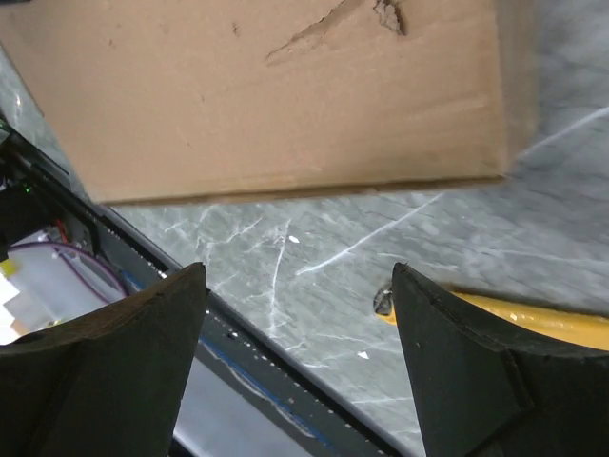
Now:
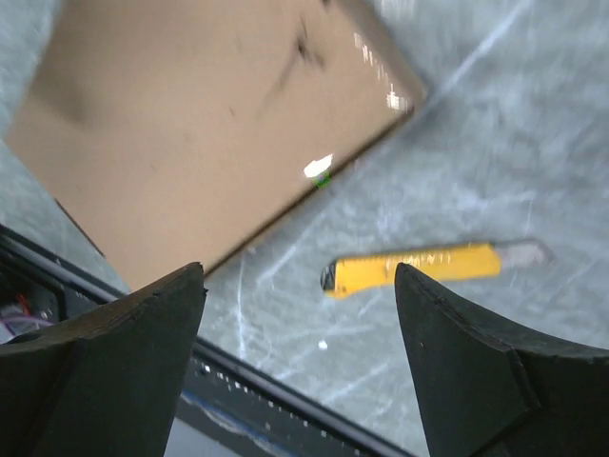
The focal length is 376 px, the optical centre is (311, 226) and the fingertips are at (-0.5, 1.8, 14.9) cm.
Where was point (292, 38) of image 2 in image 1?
out of view
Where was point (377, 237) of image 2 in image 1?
[461, 269]
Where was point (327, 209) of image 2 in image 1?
[400, 220]
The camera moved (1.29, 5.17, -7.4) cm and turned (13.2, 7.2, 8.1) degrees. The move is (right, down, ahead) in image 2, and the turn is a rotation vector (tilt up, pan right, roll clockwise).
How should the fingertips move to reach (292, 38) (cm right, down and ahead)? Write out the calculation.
Match in image 1: out of view, so can't triangulate
Depth ≈ 17.4 cm
Right of the camera = (x - centre x) * depth / focal length = (292 - 311) * 17.4 / 376 = -0.9 cm
Down from the camera = (y - centre y) * depth / focal length = (38 - 226) * 17.4 / 376 = -8.7 cm
Offset = (right, down, depth) - fingertips = (-0.9, -8.7, 17.4) - (-0.5, 1.8, 14.9) = (-0.4, -10.5, 2.5) cm
Would closing now pinch that exact spot? no
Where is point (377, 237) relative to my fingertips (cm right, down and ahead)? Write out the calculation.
Match in image 1: (461, 269)
Lens distortion: small
Corrected for the turn = (461, 269) rotated by (-13.2, -7.2, -8.1) degrees = (425, 338)
Parallax in y = 338 - 237 = 101 px
Pixels from centre = 338 - 226 = 112 px
Depth = (focal length * move down - pixels from centre * move ahead) / parallax = (376 * 5.17 - 112 * (-7.4)) / 101 = (1943.92 - (-828.8)) / 101 = 2772.72 / 101 = 27.5 cm
Right of the camera = (x - centre x) * depth / focal length = (377 - 311) * 27.5 / 376 = 4.8 cm
Down from the camera = (y - centre y) * depth / focal length = (237 - 226) * 27.5 / 376 = 0.8 cm
Offset = (right, down, depth) - fingertips = (4.8, 0.8, 27.5) - (-0.5, 1.8, 14.9) = (5.3, -1.0, 12.6) cm
Would closing now pinch that exact spot? no
